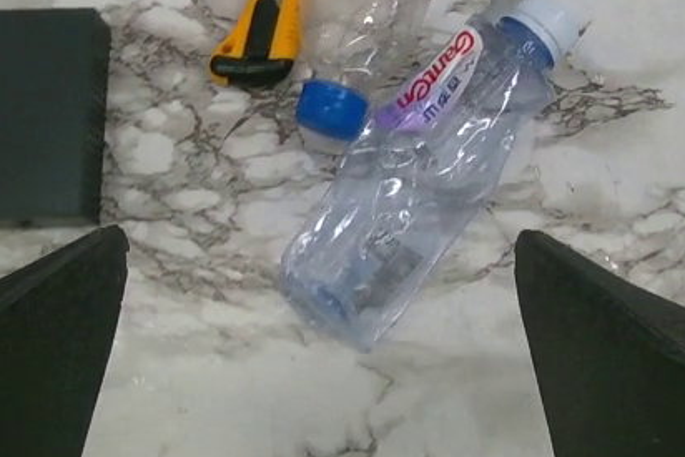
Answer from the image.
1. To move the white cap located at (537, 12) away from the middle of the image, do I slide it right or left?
right
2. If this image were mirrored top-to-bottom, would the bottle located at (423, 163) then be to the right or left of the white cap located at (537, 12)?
left
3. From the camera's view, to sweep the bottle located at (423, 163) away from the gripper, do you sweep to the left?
no
